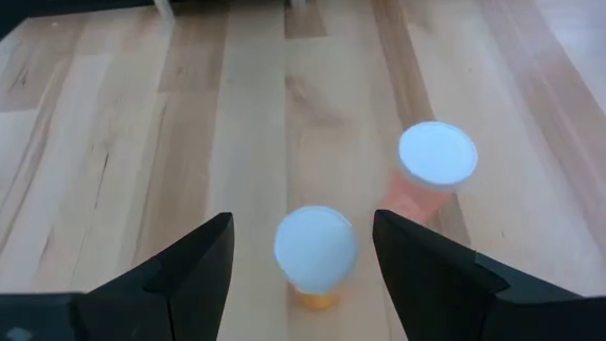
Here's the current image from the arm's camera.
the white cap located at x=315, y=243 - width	0.025 metres.
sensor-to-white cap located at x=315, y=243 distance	0.107 metres.
